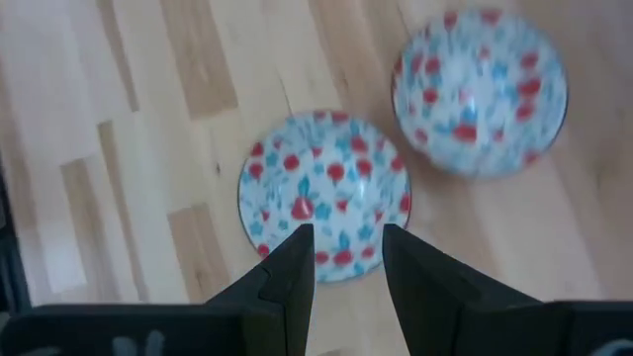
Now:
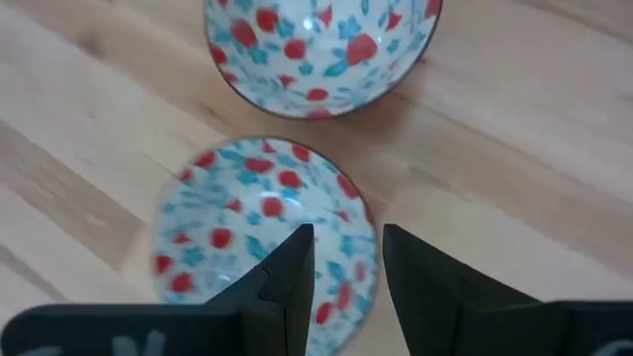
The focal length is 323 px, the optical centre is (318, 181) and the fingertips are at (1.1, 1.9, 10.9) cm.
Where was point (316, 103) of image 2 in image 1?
[419, 140]
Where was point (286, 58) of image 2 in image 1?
[421, 96]
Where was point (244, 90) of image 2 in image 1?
[396, 100]
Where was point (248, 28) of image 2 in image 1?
[420, 61]
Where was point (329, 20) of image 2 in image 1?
[463, 100]
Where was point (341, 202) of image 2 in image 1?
[386, 206]
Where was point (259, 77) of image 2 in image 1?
[402, 95]
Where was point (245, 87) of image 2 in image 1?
[396, 98]
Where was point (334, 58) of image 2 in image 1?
[446, 123]
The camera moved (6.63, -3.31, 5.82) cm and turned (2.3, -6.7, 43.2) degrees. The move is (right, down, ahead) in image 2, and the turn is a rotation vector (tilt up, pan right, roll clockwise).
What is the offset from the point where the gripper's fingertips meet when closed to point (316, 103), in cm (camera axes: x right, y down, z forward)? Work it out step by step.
Same point in image 1: (419, 140)
Lens distortion: small
With the camera's turn undone = (419, 140) rotated by (-2.3, 6.7, -43.2) degrees = (404, 77)
Shift in x = 404 - 316 = 88 px
Pixels from centre = 404 - 318 = 86 px
Depth = (focal length * move right - pixels from centre * move ahead) / shift = (323 * 6.63 - 86 * 5.82) / 88 = (2141.49 - 500.52) / 88 = 1640.97 / 88 = 18.6 cm
Right of the camera = (x - centre x) * depth / focal length = (316 - 318) * 18.6 / 323 = -0.1 cm
Down from the camera = (y - centre y) * depth / focal length = (103 - 181) * 18.6 / 323 = -4.5 cm
From the fingertips = (right, down, depth) - fingertips = (-0.1, -4.5, 18.6) - (1.1, 1.9, 10.9) = (-1.2, -6.4, 7.7) cm
Would closing now pinch that exact spot? no
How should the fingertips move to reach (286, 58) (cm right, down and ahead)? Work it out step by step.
Same point in image 1: (421, 96)
Lens distortion: small
With the camera's turn undone = (421, 96) rotated by (-2.3, 6.7, -43.2) degrees = (374, 45)
Shift in x = 374 - 286 = 88 px
Pixels from centre = 374 - 318 = 56 px
Depth = (focal length * move right - pixels from centre * move ahead) / shift = (323 * 6.63 - 56 * 5.82) / 88 = (2141.49 - 325.92) / 88 = 1815.57 / 88 = 20.6 cm
Right of the camera = (x - centre x) * depth / focal length = (286 - 318) * 20.6 / 323 = -2.0 cm
Down from the camera = (y - centre y) * depth / focal length = (58 - 181) * 20.6 / 323 = -7.8 cm
From the fingertips = (right, down, depth) - fingertips = (-2.0, -7.8, 20.6) - (1.1, 1.9, 10.9) = (-3.1, -9.7, 9.7) cm
Would closing now pinch that exact spot? no
